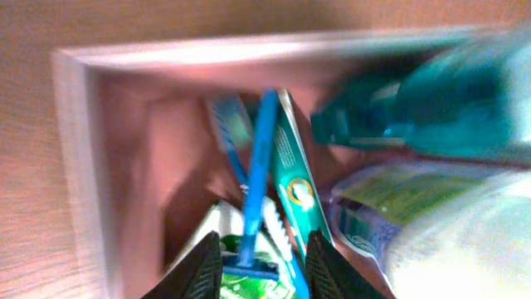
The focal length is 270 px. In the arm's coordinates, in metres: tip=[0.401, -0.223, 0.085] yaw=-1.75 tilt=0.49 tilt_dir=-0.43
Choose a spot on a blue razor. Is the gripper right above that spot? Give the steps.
Blue razor: at (258, 166)
Going straight down, the gripper lands at: (251, 211)
Error right in the image ≈ 0.005 m
Error up in the image ≈ 0.025 m
Image right, in the arm's axes = (cos(yaw), sin(yaw)) = (cos(-1.75), sin(-1.75)) = (-0.178, -0.984)
Image up, in the arm's axes = (-sin(yaw), cos(yaw)) = (0.984, -0.178)
Move = error right × image right + error up × image up = 0.005 × (-0.178, -0.984) + 0.025 × (0.984, -0.178) = (0.024, -0.009) m
Target = tip + move = (0.401, -0.223) + (0.024, -0.009) = (0.425, -0.232) m
Length of the move = √(0.024² + (-0.009)²) = 0.026 m
Lined up (within 0.02 m)? 0.026 ≥ 0.02, so no
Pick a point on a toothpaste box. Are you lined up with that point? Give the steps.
Toothpaste box: at (295, 187)
Going straight down, the gripper lands at: (251, 211)
Error right in the image ≈ 0.028 m
Error up in the image ≈ 0.013 m
Image right, in the arm's axes = (cos(yaw), sin(yaw)) = (cos(-1.75), sin(-1.75)) = (-0.178, -0.984)
Image up, in the arm's axes = (-sin(yaw), cos(yaw)) = (0.984, -0.178)
Move = error right × image right + error up × image up = 0.028 × (-0.178, -0.984) + 0.013 × (0.984, -0.178) = (0.008, -0.030) m
Target = tip + move = (0.401, -0.223) + (0.008, -0.030) = (0.409, -0.253) m
Length of the move = √(0.008² + (-0.030)²) = 0.031 m
Lined up (within 0.02 m)? 0.031 ≥ 0.02, so no
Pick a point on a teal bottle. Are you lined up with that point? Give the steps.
Teal bottle: at (431, 99)
Going straight down, the gripper lands at: (251, 211)
Error right in the image ≈ 0.053 m
Error up in the image ≈ 0.051 m
Image right, in the arm's axes = (cos(yaw), sin(yaw)) = (cos(-1.75), sin(-1.75)) = (-0.178, -0.984)
Image up, in the arm's axes = (-sin(yaw), cos(yaw)) = (0.984, -0.178)
Move = error right × image right + error up × image up = 0.053 × (-0.178, -0.984) + 0.051 × (0.984, -0.178) = (0.041, -0.061) m
Target = tip + move = (0.401, -0.223) + (0.041, -0.061) = (0.442, -0.284) m
Length of the move = √(0.041² + (-0.061)²) = 0.073 m
Lined up (within 0.02 m)? 0.073 ≥ 0.02, so no
